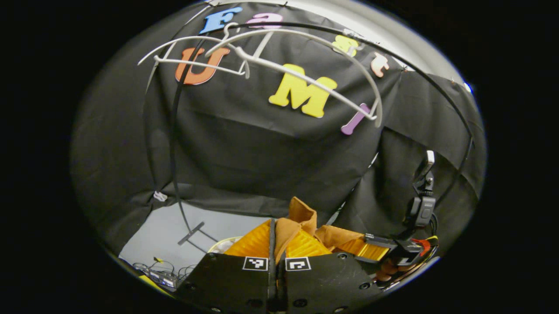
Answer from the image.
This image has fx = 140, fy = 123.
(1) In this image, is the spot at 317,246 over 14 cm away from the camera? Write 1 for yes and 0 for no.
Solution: 0
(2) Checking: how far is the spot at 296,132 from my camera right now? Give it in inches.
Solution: about 29.2 in
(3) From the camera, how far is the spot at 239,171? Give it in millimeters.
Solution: about 863 mm
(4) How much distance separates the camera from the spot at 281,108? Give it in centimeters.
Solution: about 65.8 cm
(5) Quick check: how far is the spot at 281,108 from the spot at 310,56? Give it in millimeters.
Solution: about 375 mm
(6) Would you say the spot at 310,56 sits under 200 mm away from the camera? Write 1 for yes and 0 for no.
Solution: 0
